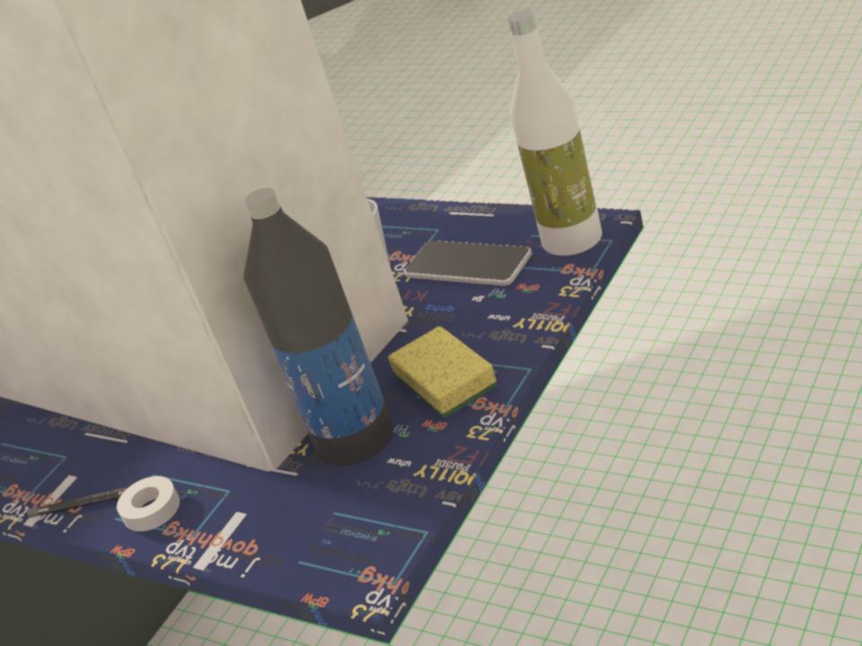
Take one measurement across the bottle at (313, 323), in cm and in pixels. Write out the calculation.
True size ≈ 8.5 cm
Opposite edges: (270, 341), (349, 309)
Apparent size = √((349 − 270)² + (341 − 309)²) = 85 px
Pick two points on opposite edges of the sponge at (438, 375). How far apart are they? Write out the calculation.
True size ≈ 7.9 cm
Opposite edges: (420, 397), (465, 345)
Apparent size = √((465 − 420)² + (397 − 345)²) = 69 px
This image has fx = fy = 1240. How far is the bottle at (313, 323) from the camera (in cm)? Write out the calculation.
Depth = focal length × true size ÷ apparent size = 1240 × 8.5 ÷ 85 = 124.0 cm
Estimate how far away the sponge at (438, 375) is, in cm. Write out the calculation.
Depth = focal length × true size ÷ apparent size = 1240 × 7.9 ÷ 69 = 142.0 cm
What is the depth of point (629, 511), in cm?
223.4
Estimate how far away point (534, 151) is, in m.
1.449
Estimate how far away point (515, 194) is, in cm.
323.7
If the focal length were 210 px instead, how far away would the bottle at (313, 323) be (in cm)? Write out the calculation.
Depth = focal length × true size ÷ apparent size = 210 × 8.5 ÷ 85 = 21.0 cm
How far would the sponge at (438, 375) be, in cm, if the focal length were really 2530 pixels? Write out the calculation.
Depth = focal length × true size ÷ apparent size = 2530 × 7.9 ÷ 69 = 289.7 cm
